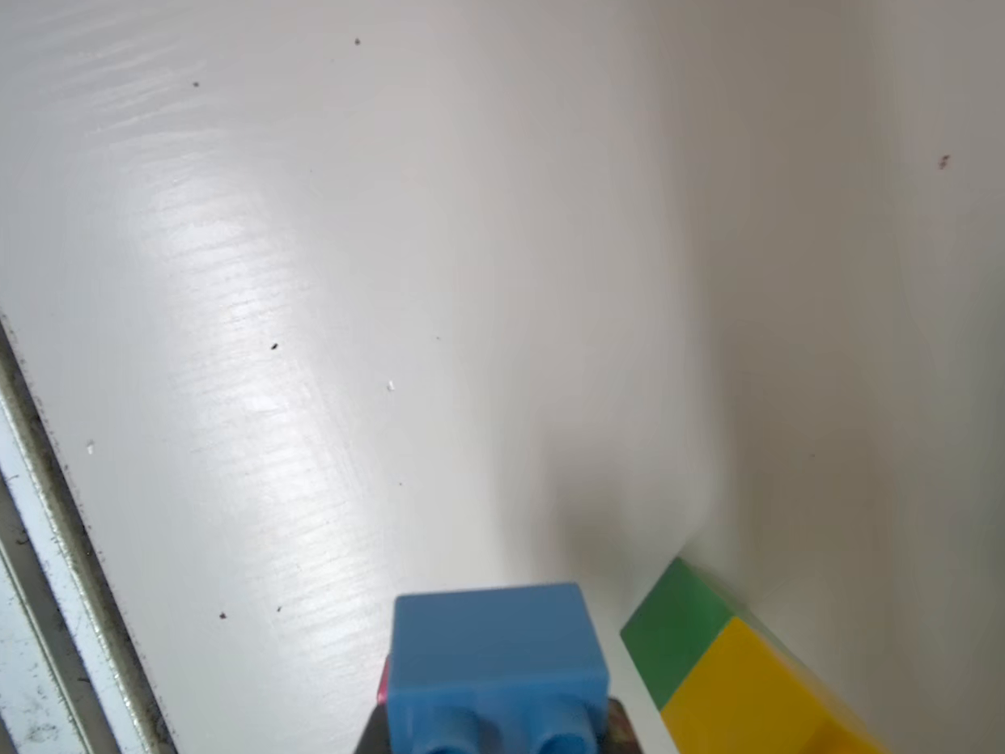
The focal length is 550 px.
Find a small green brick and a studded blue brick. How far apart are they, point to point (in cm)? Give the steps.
Small green brick: pixel (680, 617), depth ≈ 15.4 cm
Studded blue brick: pixel (497, 685), depth ≈ 8.1 cm
Difference across the image ≈ 5.5 cm
Depth difference = 15.4 - 8.1 = 7.3 cm
Straight-line distance = √(difference across the image² + depth difference²) = √(5.5² + 7.3²) = 9.1 cm
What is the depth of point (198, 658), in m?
0.171
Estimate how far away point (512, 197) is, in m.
0.154
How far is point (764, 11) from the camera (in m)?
0.152
